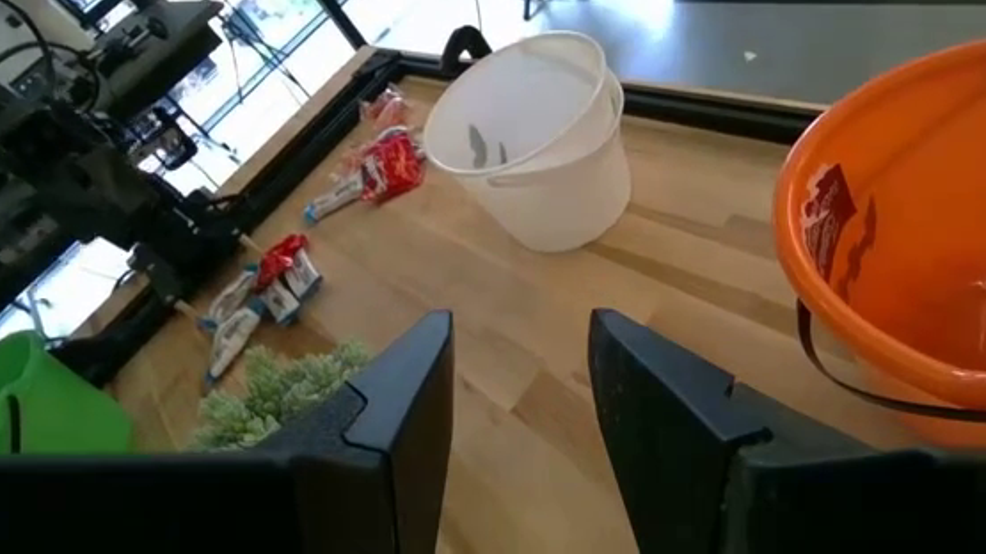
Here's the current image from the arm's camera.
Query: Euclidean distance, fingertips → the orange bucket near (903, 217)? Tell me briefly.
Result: Something like 10.9 inches.
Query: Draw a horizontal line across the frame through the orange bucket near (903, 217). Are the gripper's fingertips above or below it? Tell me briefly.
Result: In the frame, the gripper's fingertips are below the orange bucket near (903, 217).
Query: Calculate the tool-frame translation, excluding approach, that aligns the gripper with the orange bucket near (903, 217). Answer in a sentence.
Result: It's 8.1 inches right and 1.5 inches down.
